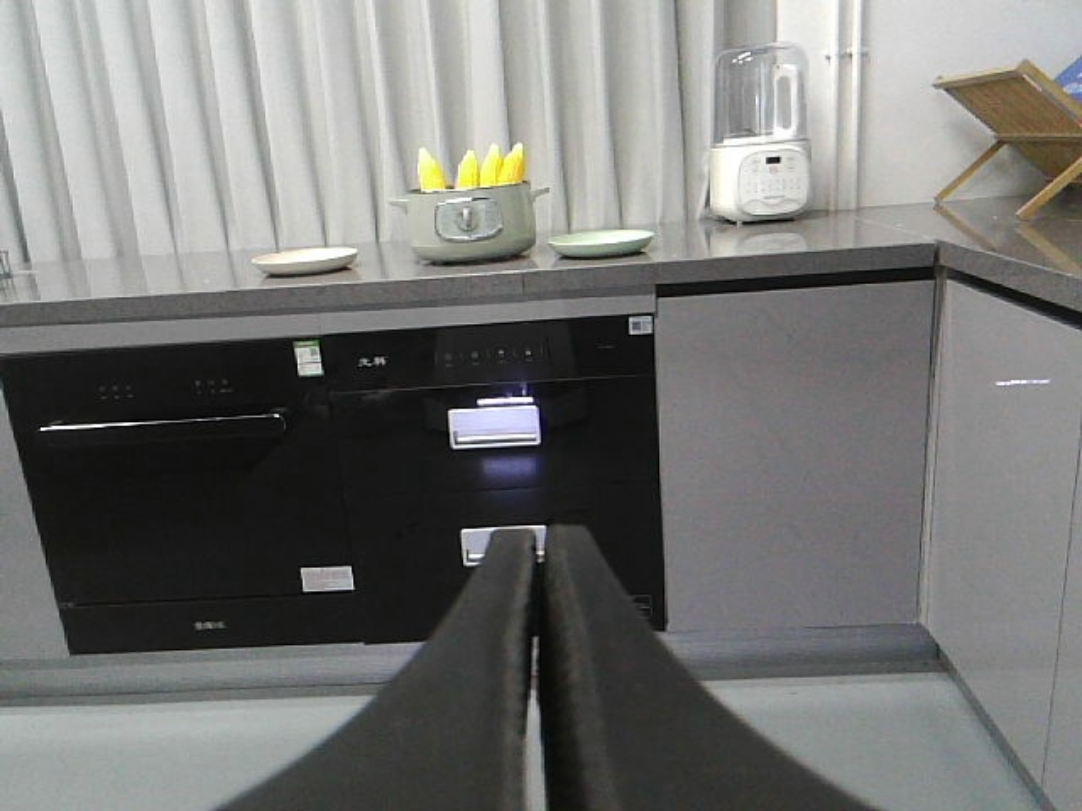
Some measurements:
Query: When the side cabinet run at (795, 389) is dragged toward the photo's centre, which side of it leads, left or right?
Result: left
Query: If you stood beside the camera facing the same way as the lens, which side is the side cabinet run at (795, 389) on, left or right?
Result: right
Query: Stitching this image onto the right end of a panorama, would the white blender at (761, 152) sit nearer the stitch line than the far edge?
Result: no
